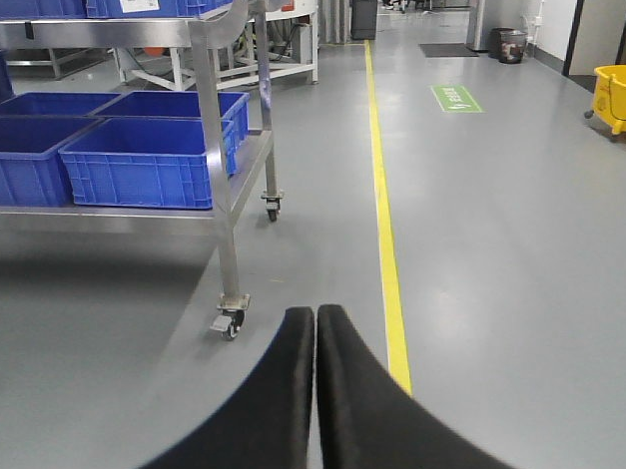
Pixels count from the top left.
### How far does the camera sit from the spot at pixel (616, 133) in m? Reply in plain English.
That's 2.83 m.

### how far away is the yellow mop bucket at (614, 95) from the camera in this shot
Report lengths in m. Reply in plain English. It may not be in the frame, in which case answer "absent".
That's 2.78 m.

### How far away from the viewer does the spot at pixel (495, 218) sit in m? Reply in plain English.
Roughly 2.08 m.

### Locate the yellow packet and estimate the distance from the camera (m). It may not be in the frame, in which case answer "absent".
absent

